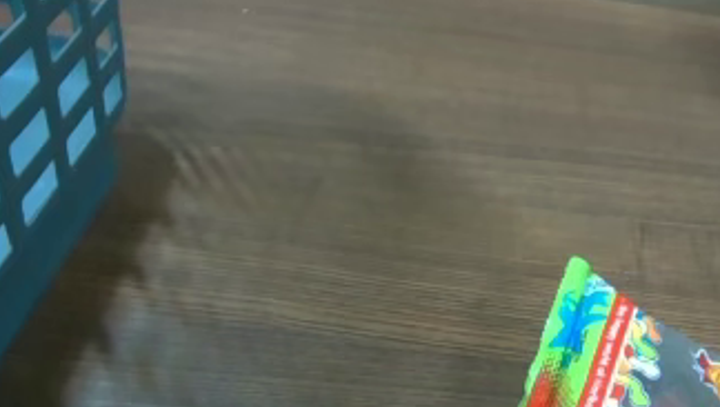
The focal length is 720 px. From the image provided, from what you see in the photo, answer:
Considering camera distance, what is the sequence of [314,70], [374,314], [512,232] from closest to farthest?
[374,314], [512,232], [314,70]

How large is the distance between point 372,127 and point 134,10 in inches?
8.06

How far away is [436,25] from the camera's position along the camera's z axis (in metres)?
0.52

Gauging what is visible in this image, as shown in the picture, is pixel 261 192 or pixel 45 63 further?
pixel 261 192

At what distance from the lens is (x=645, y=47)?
1.676ft

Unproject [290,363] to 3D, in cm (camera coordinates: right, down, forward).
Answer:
(-2.7, 6.3, 29.0)

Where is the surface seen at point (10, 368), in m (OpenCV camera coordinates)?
(-0.128, 0.062, 0.291)

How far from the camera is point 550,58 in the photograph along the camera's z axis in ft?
1.61

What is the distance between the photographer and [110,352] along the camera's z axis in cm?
29.6

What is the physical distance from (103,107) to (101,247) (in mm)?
61

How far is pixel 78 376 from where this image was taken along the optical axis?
28.8 centimetres

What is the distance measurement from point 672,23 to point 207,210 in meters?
0.39

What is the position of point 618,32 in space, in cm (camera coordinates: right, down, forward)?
(19.4, -12.9, 52.8)

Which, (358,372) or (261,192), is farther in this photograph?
(261,192)

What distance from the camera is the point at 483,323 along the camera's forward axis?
0.30m

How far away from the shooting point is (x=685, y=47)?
20.19 inches

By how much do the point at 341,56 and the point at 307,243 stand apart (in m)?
0.18

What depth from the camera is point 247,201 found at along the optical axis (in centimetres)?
36.9

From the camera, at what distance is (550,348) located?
0.25m

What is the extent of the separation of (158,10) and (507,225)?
0.30 meters

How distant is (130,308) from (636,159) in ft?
0.90

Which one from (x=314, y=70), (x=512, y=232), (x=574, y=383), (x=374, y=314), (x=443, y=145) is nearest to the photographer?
(x=574, y=383)
